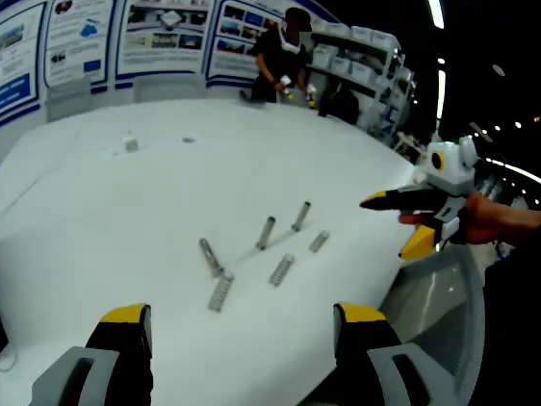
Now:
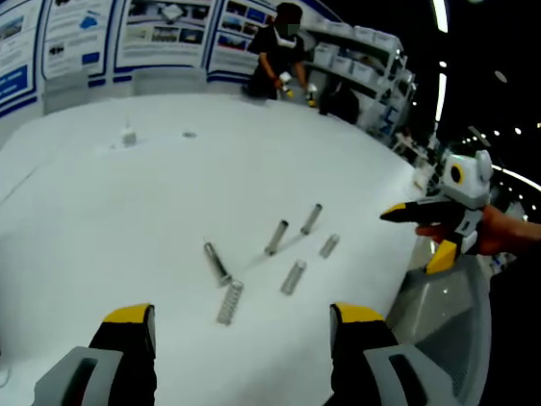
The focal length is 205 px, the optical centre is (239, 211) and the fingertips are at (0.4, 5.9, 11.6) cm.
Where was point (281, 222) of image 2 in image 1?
[269, 218]
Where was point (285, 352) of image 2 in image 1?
[272, 339]
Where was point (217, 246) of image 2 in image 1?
[211, 242]
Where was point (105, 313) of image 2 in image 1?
[103, 313]
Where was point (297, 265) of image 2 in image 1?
[286, 258]
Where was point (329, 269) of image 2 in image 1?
[318, 263]
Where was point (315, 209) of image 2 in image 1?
[304, 206]
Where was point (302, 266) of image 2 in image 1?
[290, 259]
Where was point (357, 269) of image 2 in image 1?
[347, 263]
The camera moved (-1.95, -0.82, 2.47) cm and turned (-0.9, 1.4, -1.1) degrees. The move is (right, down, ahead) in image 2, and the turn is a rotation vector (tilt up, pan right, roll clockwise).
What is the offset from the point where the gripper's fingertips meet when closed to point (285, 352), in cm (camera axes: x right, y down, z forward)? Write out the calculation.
Match in image 1: (272, 339)
Lens distortion: too large to triangulate
Estimated depth ≈ 18.0 cm
Right of the camera ≈ 5.0 cm
Down from the camera ≈ 15.3 cm
From the fingertips = (right, down, depth) − fingertips = (5.0, 15.3, 18.0) − (0.4, 5.9, 11.6) = (4.6, 9.4, 6.4) cm
Would the fingertips close on that exact spot? no
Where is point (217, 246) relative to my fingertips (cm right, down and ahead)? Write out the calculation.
Match in image 1: (211, 242)
Lens distortion: small
Corrected for the turn = (211, 242) rotated by (0.9, -1.4, 1.1) degrees = (205, 238)
Shift in x = 205 − 217 = -12 px
Pixels from centre = 205 − 239 = -34 px
Depth = (focal length × move right − pixels from centre × move ahead) ÷ shift = (205 × (-1.95) − (-34) × 2.47) ÷ (-12) = (-399.75 − (-83.98)) ÷ (-12) = -315.77 ÷ (-12) = 26.3 cm
Right of the camera = (x − centre x) × depth ÷ focal length = (217 − 239) × 26.3 ÷ 205 = -2.8 cm
Down from the camera = (y − centre y) × depth ÷ focal length = (246 − 211) × 26.3 ÷ 205 = 4.5 cm
From the fingertips = (right, down, depth) − fingertips = (-2.8, 4.5, 26.3) − (0.4, 5.9, 11.6) = (-3.2, -1.4, 14.7) cm
Would the fingertips close on that exact spot? no
